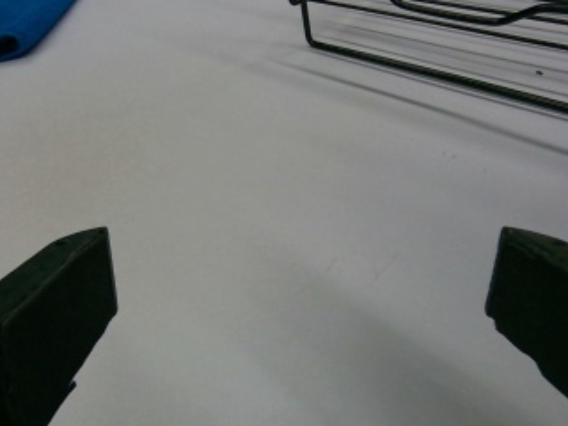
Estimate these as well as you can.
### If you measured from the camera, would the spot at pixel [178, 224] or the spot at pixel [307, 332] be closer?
The spot at pixel [307, 332].

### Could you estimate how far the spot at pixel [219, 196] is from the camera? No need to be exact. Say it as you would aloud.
Twenty centimetres.

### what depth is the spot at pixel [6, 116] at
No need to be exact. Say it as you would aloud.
Twenty-nine centimetres.

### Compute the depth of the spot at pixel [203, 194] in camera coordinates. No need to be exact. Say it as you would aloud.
Twenty centimetres.

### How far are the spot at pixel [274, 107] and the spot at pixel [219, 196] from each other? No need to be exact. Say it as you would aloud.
Seven centimetres.

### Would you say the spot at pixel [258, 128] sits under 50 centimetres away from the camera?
Yes.

